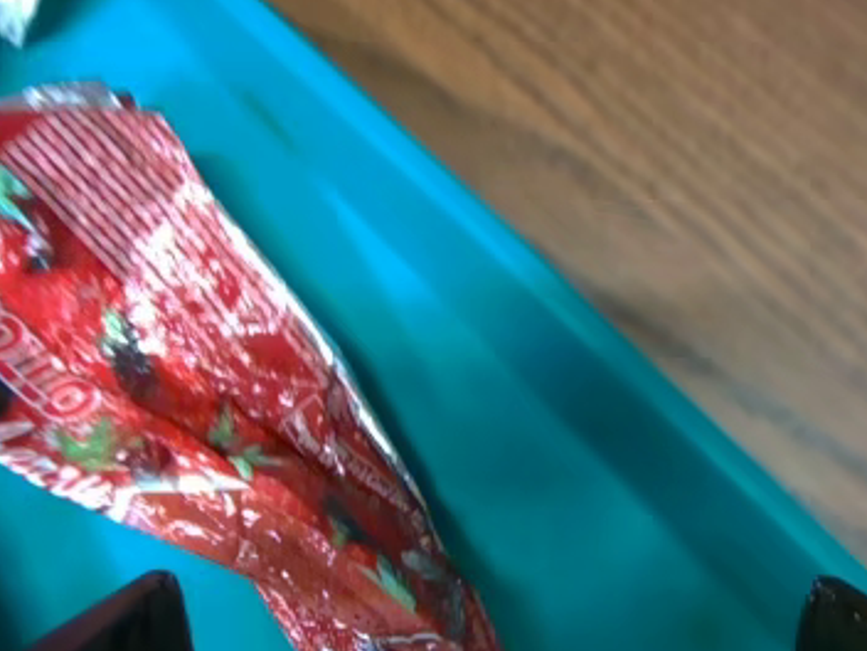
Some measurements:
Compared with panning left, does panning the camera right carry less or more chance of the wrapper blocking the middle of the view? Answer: Less
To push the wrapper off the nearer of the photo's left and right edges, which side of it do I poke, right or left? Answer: Right
